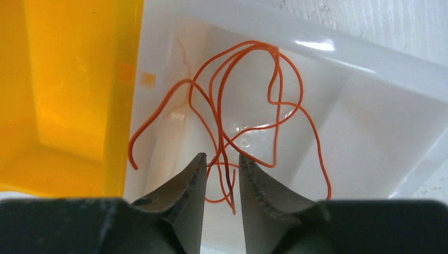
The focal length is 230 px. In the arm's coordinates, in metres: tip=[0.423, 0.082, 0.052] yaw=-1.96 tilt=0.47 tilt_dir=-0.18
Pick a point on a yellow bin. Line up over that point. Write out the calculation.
Yellow bin: pixel (69, 42)
Spot straight below the gripper: (224, 134)
Offset right in the picture ≈ -0.108 m
Offset up in the picture ≈ 0.067 m
Picture right, in the arm's axes = (cos(yaw), sin(yaw)) = (cos(-1.96), sin(-1.96)) = (-0.379, -0.925)
Picture up, in the arm's axes = (-sin(yaw), cos(yaw)) = (0.925, -0.379)
Move = offset right × picture right + offset up × picture up = -0.108 × (-0.379, -0.925) + 0.067 × (0.925, -0.379) = (0.103, 0.075) m
New position = tip + move = (0.423, 0.082) + (0.103, 0.075) = (0.526, 0.157) m
Distance to move = √(0.103² + 0.075²) = 0.127 m
Lined up before the move (within 0.02 m)? 0.127 ≥ 0.02, so no
